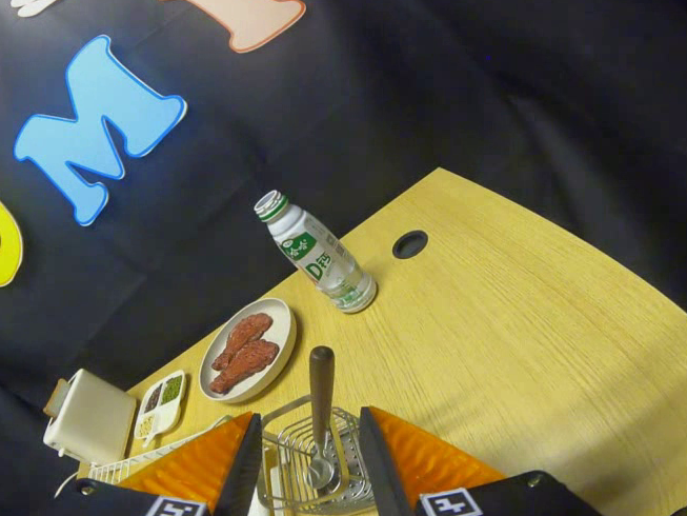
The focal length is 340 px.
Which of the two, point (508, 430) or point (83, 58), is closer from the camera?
point (508, 430)

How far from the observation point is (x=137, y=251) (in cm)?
58.5

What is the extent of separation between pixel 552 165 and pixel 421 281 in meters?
0.485

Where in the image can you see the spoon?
[321,412]

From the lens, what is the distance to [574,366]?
205 millimetres

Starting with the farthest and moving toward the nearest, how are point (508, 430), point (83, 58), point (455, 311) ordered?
point (83, 58) > point (455, 311) > point (508, 430)

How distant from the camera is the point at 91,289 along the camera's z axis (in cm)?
59.3

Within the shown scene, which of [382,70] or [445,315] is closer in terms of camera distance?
[445,315]

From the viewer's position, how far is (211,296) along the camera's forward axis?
653mm

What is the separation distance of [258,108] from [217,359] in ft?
1.585

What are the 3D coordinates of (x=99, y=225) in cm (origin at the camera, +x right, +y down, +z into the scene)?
(-46.9, -8.0, 54.8)

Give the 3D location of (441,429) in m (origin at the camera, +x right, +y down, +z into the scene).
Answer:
(0.082, 0.153, 0.235)

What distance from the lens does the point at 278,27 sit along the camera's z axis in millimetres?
461

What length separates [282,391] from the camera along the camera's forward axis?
386 mm

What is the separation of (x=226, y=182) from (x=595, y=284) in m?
0.561

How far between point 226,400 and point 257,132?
1.590ft

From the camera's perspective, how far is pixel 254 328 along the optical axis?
52.4 cm

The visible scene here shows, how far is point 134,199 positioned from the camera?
21.43 inches

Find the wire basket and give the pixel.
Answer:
[315, 464]
